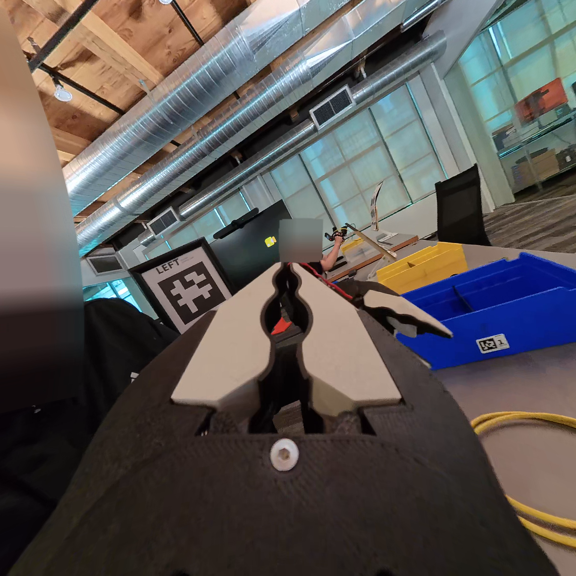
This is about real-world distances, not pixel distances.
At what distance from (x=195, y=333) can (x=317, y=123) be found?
4833mm

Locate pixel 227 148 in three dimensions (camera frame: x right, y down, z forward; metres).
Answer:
(-0.838, -1.917, 3.332)

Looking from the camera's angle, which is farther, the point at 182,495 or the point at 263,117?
the point at 263,117

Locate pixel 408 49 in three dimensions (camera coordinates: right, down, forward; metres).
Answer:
(2.014, -3.991, 4.041)

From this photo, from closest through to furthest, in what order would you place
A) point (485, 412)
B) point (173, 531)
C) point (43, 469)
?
point (173, 531) → point (43, 469) → point (485, 412)

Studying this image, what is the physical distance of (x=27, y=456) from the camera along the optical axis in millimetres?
250

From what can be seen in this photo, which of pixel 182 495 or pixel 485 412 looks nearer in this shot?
pixel 182 495

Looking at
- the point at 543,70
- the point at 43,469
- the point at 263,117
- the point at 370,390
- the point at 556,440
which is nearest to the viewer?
the point at 370,390

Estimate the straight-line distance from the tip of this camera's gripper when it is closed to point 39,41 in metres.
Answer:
3.31

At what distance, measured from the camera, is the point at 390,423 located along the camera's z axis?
5.9cm

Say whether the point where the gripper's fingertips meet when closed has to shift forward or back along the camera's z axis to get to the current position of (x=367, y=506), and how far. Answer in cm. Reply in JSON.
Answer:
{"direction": "back", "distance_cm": 11.0}

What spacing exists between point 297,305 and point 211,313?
36 millimetres

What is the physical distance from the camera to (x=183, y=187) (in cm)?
460.3

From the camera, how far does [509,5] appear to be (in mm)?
3384

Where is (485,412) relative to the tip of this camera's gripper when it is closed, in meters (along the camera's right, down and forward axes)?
(0.285, 0.195, 0.197)

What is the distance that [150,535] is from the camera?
39 millimetres

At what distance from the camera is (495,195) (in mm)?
4280

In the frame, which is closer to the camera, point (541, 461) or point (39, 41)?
point (541, 461)

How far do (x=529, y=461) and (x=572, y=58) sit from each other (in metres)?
6.53

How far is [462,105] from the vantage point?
4087 mm

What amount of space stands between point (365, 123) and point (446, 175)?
1832 mm

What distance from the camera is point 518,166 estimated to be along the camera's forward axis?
13.312 ft

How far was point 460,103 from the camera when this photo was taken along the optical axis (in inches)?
161.33

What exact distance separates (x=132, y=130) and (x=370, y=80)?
11.900 ft

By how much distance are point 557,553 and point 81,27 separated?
3.11 m

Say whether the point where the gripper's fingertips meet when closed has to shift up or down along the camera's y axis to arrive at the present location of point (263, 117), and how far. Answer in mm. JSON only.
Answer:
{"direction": "up", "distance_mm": 2178}

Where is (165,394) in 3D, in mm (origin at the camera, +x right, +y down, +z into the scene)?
(-33, 29, 65)
